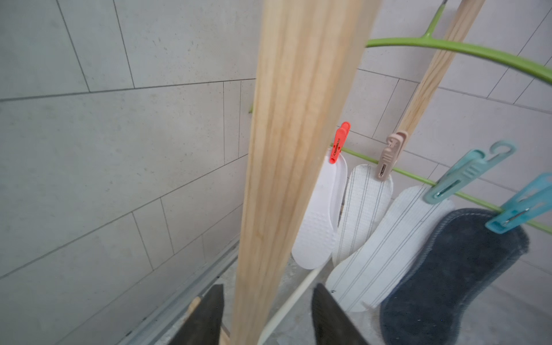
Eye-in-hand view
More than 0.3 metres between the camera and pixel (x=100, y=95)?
no
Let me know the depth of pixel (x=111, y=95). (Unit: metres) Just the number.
0.175
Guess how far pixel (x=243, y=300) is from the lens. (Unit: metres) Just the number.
0.132
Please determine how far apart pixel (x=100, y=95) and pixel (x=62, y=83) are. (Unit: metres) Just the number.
0.023
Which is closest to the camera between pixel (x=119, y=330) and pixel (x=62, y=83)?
pixel (x=62, y=83)
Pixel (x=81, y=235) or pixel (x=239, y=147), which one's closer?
pixel (x=81, y=235)
